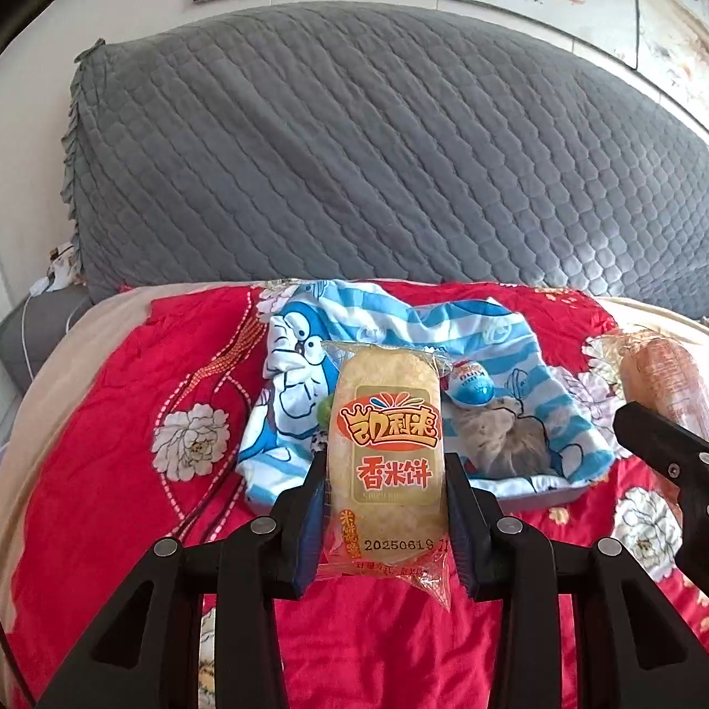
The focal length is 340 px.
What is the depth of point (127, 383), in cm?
31.6
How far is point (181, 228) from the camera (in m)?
0.501
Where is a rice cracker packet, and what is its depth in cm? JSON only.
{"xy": [388, 520], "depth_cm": 9.5}
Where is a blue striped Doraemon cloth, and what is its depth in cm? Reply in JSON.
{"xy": [339, 311], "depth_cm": 36.6}
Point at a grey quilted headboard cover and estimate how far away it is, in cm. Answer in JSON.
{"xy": [318, 139], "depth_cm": 46.4}
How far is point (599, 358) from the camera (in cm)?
42.7
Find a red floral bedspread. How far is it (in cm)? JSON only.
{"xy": [181, 385], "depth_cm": 33.1}
